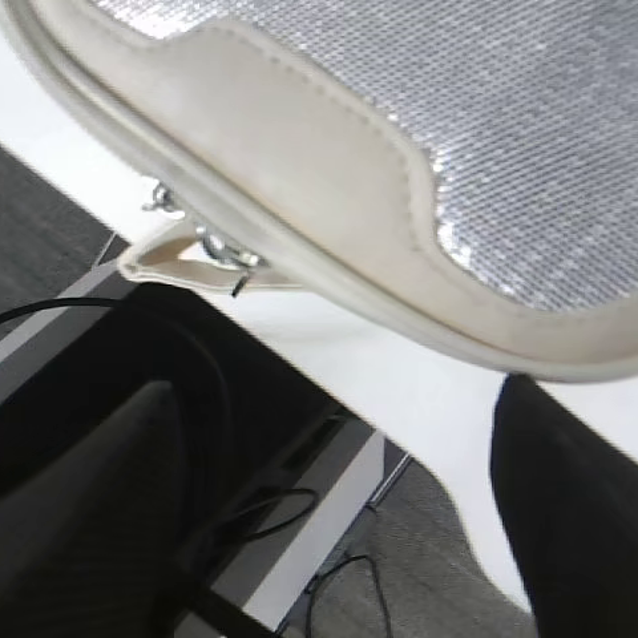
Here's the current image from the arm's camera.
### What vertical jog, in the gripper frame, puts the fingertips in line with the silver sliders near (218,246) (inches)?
up: 0.9

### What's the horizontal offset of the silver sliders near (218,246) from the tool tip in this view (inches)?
left: 1.0

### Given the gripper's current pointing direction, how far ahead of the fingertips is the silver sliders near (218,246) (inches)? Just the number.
1.4

